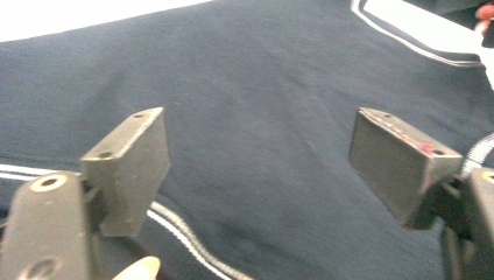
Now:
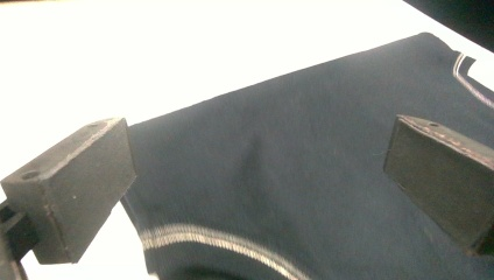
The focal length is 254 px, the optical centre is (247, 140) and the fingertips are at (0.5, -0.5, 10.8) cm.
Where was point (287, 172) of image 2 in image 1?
[153, 103]
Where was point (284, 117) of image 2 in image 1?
[158, 52]
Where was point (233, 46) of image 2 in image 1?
out of view
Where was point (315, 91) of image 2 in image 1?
[198, 27]
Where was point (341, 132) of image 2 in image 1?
[226, 63]
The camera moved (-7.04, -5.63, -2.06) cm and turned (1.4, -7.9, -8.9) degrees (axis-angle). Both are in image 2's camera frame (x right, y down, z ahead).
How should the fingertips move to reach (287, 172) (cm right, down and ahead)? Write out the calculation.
In image 1: (153, 103)
Lens distortion: small
Without the rotation = (153, 103) rotated by (-1.4, 7.9, 8.9) degrees = (197, 100)
Shift in x = 197 − 287 = -90 px
Pixels from centre = 197 − 247 = -50 px
Depth = (focal length × move right − pixels from centre × move ahead) / shift = (254 × (-7.04) − (-50) × (-2.06)) / (-90) = (-1788.16 − 103) / (-90) = -1891.16 / (-90) = 21.0 cm
Right of the camera = (x − centre x) × depth / focal length = (287 − 247) × 21.0 / 254 = 3.3 cm
Down from the camera = (y − centre y) × depth / focal length = (172 − 140) × 21.0 / 254 = 2.6 cm
From the fingertips = (right, down, depth) − fingertips = (3.3, 2.6, 21.0) − (0.5, -0.5, 10.8) = (2.8, 3.1, 10.2) cm
Between the fingers? no
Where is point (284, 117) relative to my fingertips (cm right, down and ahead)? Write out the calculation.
In image 1: (158, 52)
Lens distortion: small
Without the rotation = (158, 52) rotated by (-1.4, 7.9, 8.9) degrees = (210, 52)
Shift in x = 210 − 284 = -74 px
Pixels from centre = 210 − 247 = -37 px
Depth = (focal length × move right − pixels from centre × move ahead) / shift = (254 × (-7.04) − (-37) × (-2.06)) / (-74) = (-1788.16 − 76.22) / (-74) = -1864.38 / (-74) = 25.2 cm
Right of the camera = (x − centre x) × depth / focal length = (284 − 247) × 25.2 / 254 = 3.7 cm
Down from the camera = (y − centre y) × depth / focal length = (117 − 140) × 25.2 / 254 = -2.3 cm
From the fingertips = (right, down, depth) − fingertips = (3.7, -2.3, 25.2) − (0.5, -0.5, 10.8) = (3.2, -1.8, 14.4) cm
Between the fingers? no
